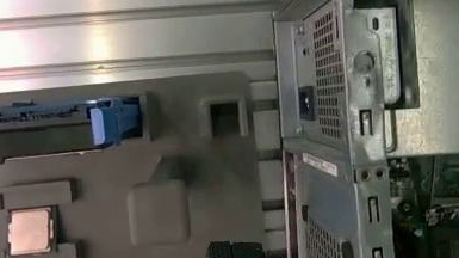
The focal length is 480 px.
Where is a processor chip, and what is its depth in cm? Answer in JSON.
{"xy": [31, 226], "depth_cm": 35.6}
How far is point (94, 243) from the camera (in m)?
0.364
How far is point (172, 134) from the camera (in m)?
0.370
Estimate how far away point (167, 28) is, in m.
0.381
